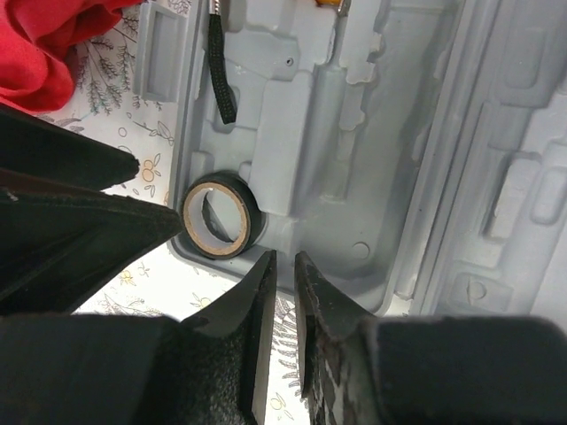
To line the gripper up with the case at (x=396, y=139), it needs to move 2 in to the right.
Moving straight along its axis, the tool tip reaches the level of the black tape roll at (x=211, y=245) after 1 in.
Measured against the claw, the black tape roll at (x=211, y=245) lies left.
